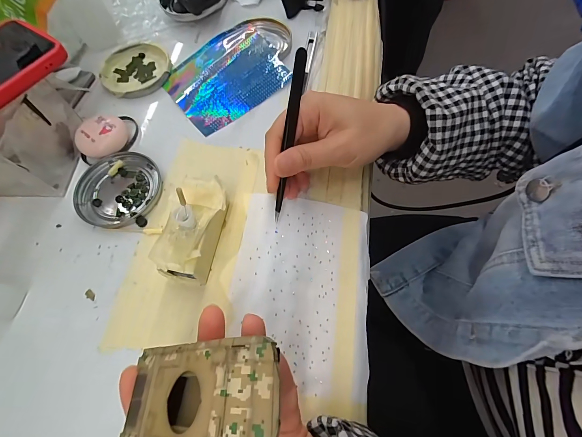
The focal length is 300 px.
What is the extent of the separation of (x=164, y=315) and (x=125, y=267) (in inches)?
2.32

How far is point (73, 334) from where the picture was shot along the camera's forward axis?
23.6 cm

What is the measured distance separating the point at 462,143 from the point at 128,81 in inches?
14.53

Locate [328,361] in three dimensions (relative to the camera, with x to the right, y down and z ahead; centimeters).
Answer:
(2.7, 10.4, 21.6)

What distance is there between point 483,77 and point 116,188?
1.231ft

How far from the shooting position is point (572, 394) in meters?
0.166

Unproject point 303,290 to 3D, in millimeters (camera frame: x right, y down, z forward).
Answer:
(10, 59, 240)

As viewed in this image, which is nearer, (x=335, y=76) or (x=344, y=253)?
(x=344, y=253)

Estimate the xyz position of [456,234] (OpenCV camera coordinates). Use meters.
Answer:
(0.233, 0.023, 0.415)

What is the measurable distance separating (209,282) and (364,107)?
0.189 m

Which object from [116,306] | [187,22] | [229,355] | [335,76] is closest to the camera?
[229,355]

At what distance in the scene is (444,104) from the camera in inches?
9.79

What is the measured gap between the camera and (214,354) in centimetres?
13.5

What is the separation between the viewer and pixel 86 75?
0.344 m

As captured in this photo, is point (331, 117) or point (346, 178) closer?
point (331, 117)

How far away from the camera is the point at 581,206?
0.586 feet

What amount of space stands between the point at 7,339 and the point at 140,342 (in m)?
0.109

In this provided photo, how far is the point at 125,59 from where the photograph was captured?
362 mm

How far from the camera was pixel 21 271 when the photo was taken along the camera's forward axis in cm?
25.6

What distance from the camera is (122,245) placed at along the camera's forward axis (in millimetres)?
264

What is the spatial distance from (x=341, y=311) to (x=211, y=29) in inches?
15.05

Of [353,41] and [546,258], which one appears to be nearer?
[546,258]

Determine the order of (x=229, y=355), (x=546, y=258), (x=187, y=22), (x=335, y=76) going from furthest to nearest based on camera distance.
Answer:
(x=187, y=22) > (x=335, y=76) > (x=546, y=258) > (x=229, y=355)
